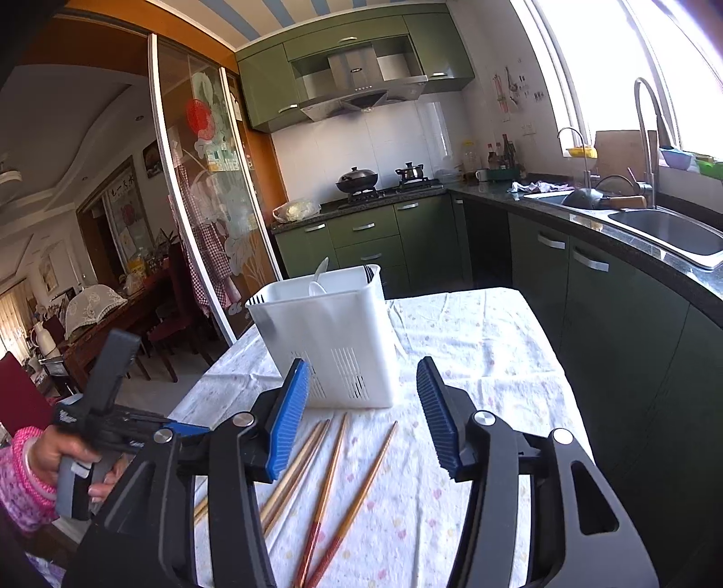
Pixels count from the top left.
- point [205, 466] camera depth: 0.06 m
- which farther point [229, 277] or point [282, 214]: Point [282, 214]
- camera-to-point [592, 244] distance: 0.45 m
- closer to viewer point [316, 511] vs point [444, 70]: Point [316, 511]
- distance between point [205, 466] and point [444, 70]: 2.31 m
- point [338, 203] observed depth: 2.13 m
